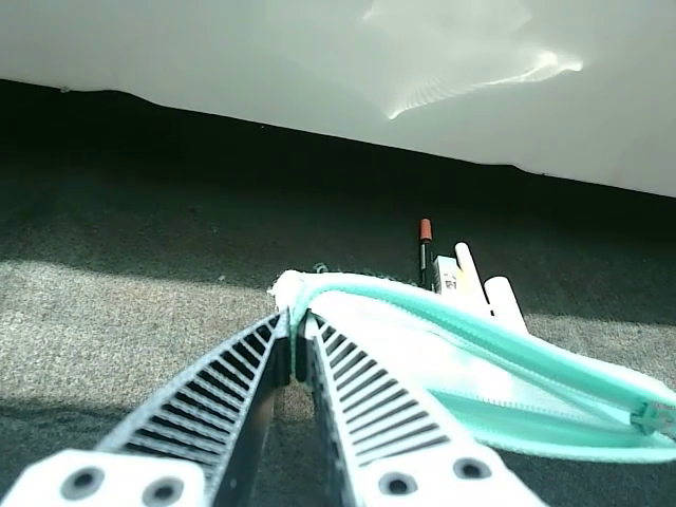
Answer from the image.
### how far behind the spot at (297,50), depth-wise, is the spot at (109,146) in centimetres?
10.1 centimetres.

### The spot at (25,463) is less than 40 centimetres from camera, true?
Yes.

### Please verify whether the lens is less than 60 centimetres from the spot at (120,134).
Yes.

